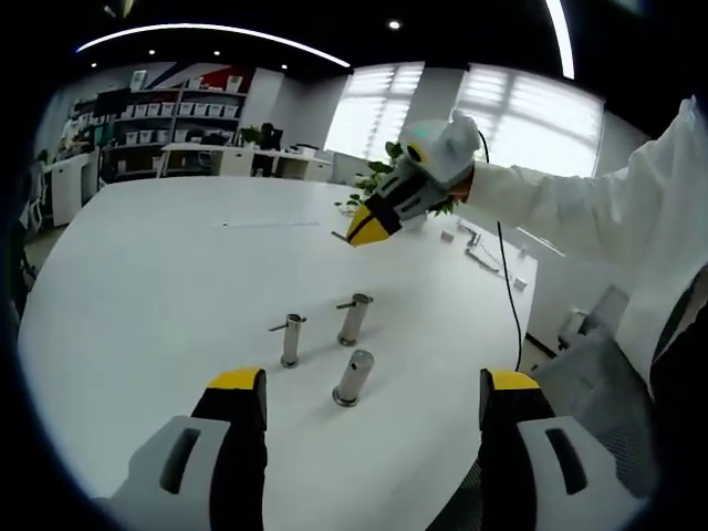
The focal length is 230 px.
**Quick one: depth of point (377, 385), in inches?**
9.1 inches.

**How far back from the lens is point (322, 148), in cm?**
383.4 centimeters.

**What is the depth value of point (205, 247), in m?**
0.345 meters.

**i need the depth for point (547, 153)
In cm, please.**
158.5 centimeters.

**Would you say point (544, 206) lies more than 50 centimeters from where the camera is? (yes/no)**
No.

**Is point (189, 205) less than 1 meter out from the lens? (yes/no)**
Yes.

